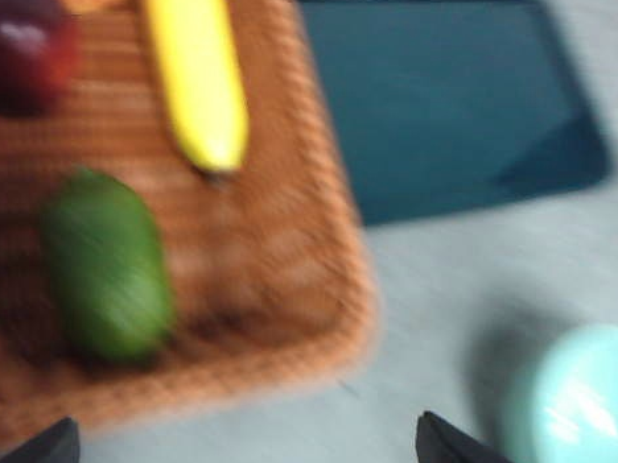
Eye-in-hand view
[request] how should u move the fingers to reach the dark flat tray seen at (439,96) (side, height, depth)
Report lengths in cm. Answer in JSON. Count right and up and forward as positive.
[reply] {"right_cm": 12.4, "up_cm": 5.0, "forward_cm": 31.2}
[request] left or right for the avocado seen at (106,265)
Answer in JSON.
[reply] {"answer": "left"}
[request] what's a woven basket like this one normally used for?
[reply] It's normally used for holding or carrying things such as fruit.
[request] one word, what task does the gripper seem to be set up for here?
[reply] Picking
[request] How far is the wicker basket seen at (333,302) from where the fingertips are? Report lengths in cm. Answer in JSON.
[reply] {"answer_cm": 16.2}
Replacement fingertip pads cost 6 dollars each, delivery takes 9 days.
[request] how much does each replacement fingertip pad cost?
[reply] Each replacement fingertip pad costs 6 dollars.
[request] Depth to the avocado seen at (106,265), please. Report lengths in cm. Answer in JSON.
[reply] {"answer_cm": 23.8}
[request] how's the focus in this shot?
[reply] Blurry, out of focus
